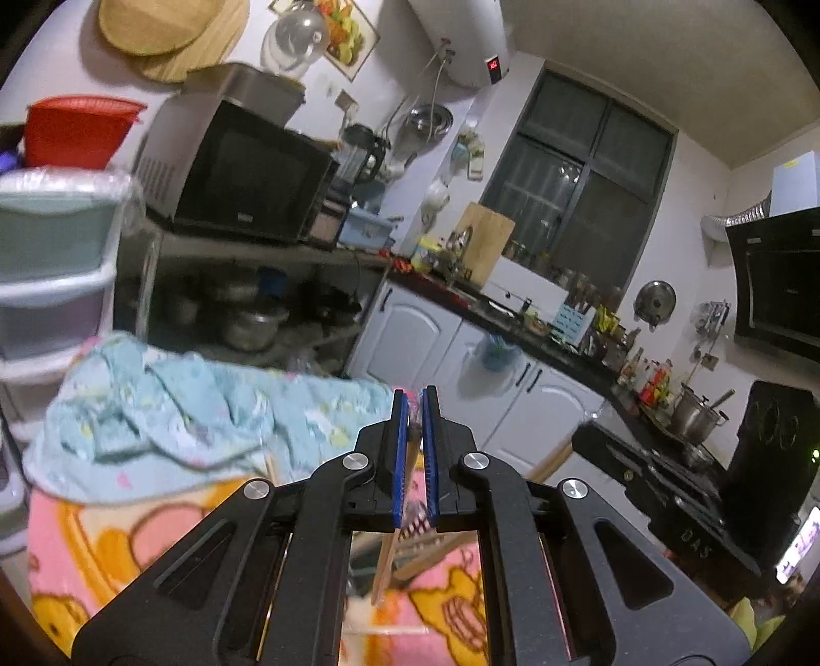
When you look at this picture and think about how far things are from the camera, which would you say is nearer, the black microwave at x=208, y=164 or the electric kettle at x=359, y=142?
It's the black microwave.

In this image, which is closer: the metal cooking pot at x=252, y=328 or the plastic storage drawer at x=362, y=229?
The metal cooking pot is closer.

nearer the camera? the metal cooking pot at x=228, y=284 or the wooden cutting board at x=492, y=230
The metal cooking pot, it seems.

